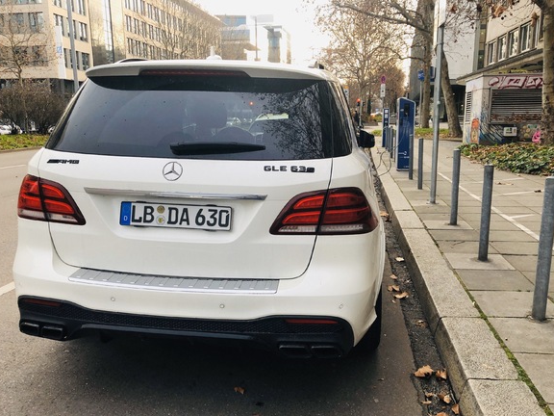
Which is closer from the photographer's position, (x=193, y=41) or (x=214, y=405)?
(x=214, y=405)

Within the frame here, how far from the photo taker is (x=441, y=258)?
15.8 ft

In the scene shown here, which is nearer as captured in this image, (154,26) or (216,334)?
(216,334)

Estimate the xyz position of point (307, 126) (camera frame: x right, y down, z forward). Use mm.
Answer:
(154, -413, 2674)

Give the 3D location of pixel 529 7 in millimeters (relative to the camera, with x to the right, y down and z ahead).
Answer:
(11744, -9328, 24462)

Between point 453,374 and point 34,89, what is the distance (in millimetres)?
31336

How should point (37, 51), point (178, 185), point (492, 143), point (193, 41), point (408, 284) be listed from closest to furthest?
point (178, 185) → point (408, 284) → point (492, 143) → point (37, 51) → point (193, 41)

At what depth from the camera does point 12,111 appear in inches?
1128

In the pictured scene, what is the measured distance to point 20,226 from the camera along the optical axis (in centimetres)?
278

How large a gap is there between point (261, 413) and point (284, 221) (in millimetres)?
1027

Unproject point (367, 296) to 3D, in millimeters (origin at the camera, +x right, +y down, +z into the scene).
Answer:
(454, 439, 2628)

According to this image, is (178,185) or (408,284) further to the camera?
(408,284)

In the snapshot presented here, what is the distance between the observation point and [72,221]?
2635mm

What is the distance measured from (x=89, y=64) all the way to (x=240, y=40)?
65.4ft

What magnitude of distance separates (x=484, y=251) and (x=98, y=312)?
3.52 metres

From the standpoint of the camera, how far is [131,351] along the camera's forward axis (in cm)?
340

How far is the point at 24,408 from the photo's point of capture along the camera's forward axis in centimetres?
273

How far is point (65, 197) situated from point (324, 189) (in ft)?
4.22

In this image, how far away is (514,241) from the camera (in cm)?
555

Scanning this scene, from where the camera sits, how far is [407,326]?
12.7ft

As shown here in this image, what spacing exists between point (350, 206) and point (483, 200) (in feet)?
8.20

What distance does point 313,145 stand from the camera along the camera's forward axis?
2.62 metres

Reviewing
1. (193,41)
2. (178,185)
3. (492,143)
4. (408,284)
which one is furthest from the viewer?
(193,41)
